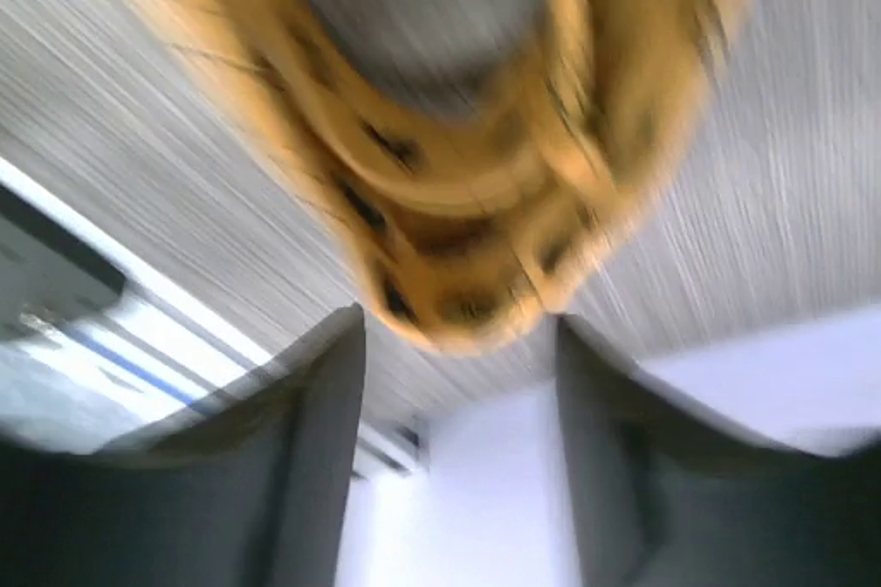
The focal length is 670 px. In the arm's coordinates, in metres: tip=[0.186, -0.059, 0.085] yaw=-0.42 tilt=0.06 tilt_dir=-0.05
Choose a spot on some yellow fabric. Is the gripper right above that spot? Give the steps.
Yellow fabric: pixel (473, 223)
Going straight down, the gripper lands at: (451, 202)
Offset right in the picture ≈ 0.006 m
Offset up in the picture ≈ -0.011 m
Picture right, in the arm's axes = (cos(yaw), sin(yaw)) = (cos(-0.42), sin(-0.42)) = (0.913, -0.408)
Picture up, in the arm's axes = (-sin(yaw), cos(yaw)) = (0.408, 0.913)
Move = offset right · picture right + offset up · picture up = 0.006 · (0.913, -0.408) + (-0.011) · (0.408, 0.913) = (0.001, -0.012) m
Goal = tip + move = (0.186, -0.059) + (0.001, -0.012) = (0.187, -0.071) m
Distance to move = √(0.001² + (-0.012)²) = 0.012 m
Lined up (within 0.02 m)? 0.012 < 0.02, so yes
